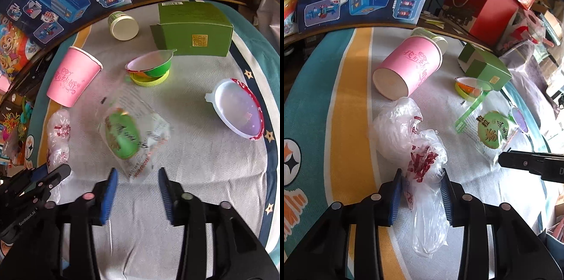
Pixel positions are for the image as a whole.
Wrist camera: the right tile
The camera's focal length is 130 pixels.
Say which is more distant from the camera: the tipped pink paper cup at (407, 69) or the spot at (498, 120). The spot at (498, 120)
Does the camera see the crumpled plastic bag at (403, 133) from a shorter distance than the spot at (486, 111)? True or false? True
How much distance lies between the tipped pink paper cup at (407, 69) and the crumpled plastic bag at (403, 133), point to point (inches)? Around 2.9in
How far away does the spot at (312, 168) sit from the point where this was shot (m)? Around 0.097m
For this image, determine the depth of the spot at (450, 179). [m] Around 0.142m
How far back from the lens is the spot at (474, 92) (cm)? Around 19.3cm
